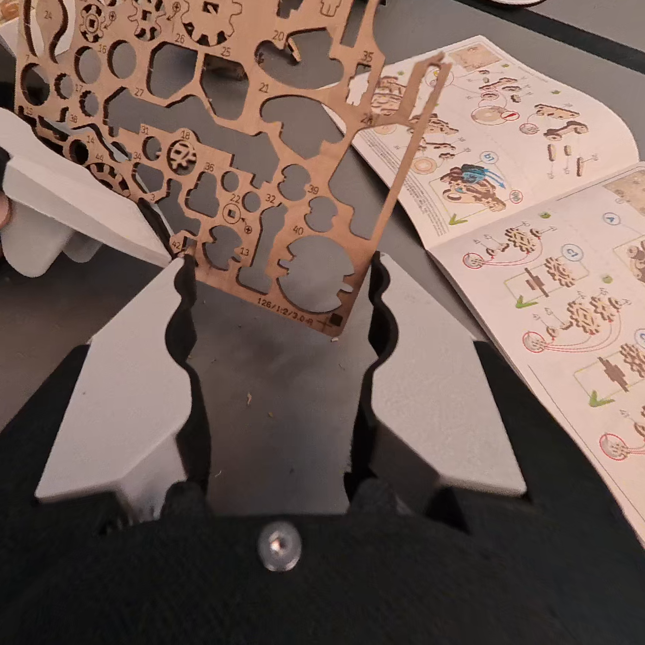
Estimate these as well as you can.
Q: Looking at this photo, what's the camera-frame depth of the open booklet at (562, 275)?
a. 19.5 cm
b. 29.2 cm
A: a.
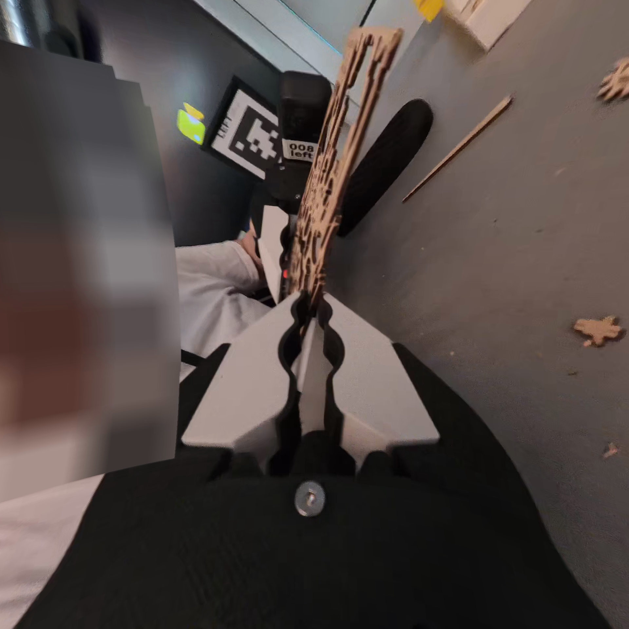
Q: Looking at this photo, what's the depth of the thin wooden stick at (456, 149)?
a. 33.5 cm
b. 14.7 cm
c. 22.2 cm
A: c.
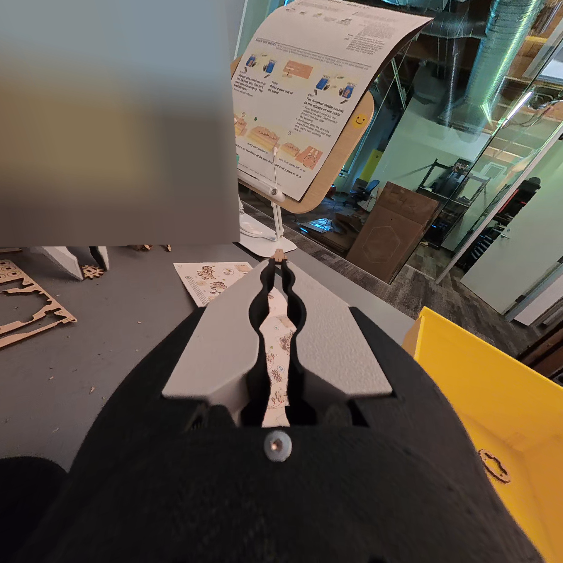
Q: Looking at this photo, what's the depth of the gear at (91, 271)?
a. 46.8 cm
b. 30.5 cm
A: b.
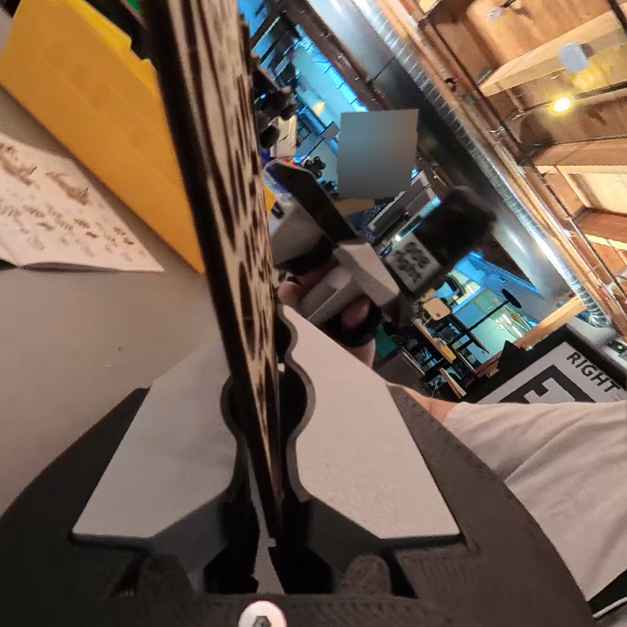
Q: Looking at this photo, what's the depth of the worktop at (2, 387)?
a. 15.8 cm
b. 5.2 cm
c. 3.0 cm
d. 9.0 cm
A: a.
